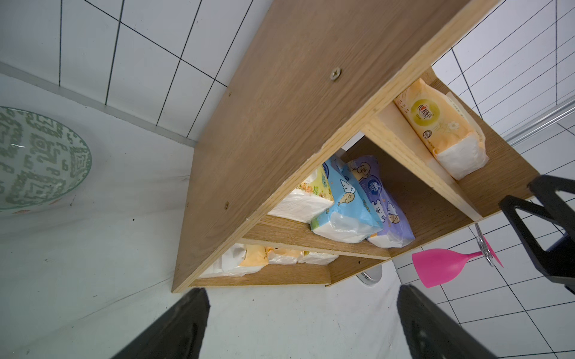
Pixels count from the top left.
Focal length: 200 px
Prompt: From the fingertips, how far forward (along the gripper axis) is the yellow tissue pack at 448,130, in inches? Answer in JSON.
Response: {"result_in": 7.7}

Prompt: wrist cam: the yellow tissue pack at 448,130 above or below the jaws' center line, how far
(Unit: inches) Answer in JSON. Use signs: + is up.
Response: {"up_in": 1.0}

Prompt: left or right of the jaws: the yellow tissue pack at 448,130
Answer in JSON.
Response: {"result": "right"}

